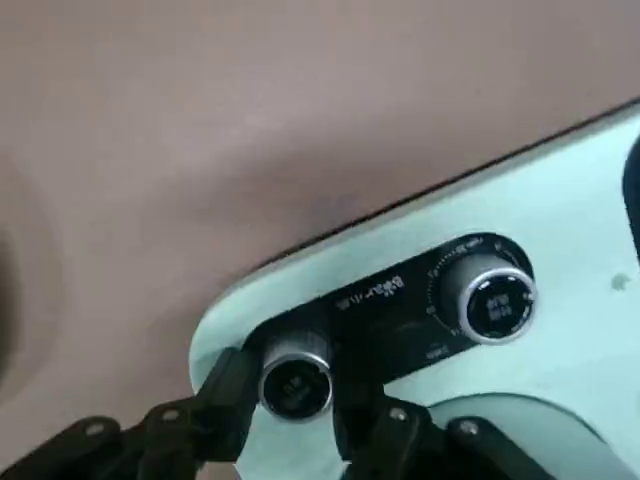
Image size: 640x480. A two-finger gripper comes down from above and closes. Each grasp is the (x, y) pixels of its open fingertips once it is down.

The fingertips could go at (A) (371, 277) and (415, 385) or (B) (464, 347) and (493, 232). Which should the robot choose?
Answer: B

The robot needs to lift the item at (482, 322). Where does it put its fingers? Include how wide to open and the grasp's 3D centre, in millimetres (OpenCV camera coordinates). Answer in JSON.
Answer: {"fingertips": [[413, 292], [542, 289]], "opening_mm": 55, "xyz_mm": [65, 19, 160]}

